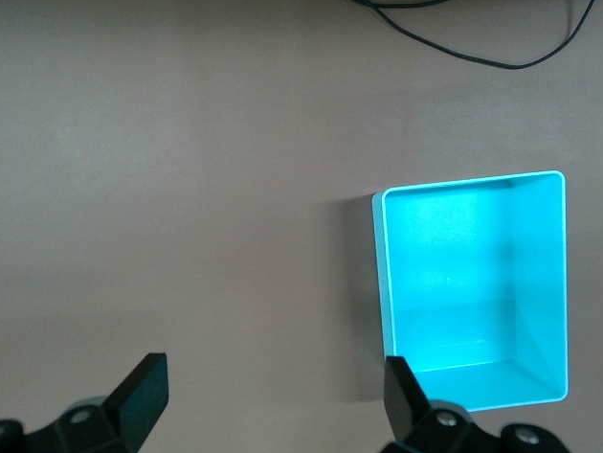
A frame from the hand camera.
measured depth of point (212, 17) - 20.8 inches.
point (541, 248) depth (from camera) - 20.8 inches.
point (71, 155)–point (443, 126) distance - 21.9 inches.
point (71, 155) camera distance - 21.4 inches.
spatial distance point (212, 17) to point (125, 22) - 4.8 inches.
